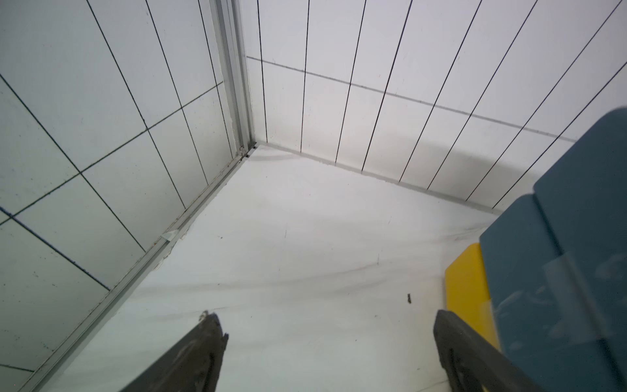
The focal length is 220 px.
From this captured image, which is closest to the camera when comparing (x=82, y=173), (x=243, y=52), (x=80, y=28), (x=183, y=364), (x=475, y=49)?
(x=183, y=364)

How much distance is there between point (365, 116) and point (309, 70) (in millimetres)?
116

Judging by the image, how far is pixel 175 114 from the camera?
30.3cm

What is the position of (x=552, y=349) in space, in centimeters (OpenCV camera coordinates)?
(14.1, 8.8, 13.4)

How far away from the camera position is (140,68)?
0.804ft

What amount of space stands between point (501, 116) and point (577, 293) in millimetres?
282

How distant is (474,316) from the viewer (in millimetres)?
211

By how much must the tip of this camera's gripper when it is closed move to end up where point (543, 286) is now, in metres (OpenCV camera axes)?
(0.153, 0.008, 0.056)

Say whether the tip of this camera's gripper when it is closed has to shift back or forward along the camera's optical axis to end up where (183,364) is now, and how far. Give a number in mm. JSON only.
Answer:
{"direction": "back", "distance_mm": 26}

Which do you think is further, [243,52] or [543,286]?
[243,52]

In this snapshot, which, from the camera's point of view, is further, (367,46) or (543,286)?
(367,46)

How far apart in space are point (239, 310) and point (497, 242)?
26.9 cm

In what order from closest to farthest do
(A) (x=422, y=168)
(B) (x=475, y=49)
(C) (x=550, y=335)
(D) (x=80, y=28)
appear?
(C) (x=550, y=335), (D) (x=80, y=28), (B) (x=475, y=49), (A) (x=422, y=168)

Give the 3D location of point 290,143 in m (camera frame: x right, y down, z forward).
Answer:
(-0.065, -0.102, 0.450)

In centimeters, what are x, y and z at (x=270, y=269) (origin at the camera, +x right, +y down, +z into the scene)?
(-6.3, 8.5, 27.0)

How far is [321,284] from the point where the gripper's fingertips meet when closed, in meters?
0.179

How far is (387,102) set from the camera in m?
0.357

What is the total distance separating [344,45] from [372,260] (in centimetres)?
29.2

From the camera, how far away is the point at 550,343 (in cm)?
13.6

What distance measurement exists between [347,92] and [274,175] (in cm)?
18.0

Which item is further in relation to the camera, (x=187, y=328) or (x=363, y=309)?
(x=363, y=309)

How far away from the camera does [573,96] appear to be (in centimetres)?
29.3

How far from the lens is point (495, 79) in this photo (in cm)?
30.4

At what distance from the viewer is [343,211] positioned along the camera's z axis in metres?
0.351

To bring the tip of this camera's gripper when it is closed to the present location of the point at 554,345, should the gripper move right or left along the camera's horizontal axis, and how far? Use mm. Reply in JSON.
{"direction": "right", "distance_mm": 141}

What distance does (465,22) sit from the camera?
0.275 m

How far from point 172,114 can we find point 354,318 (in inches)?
13.32
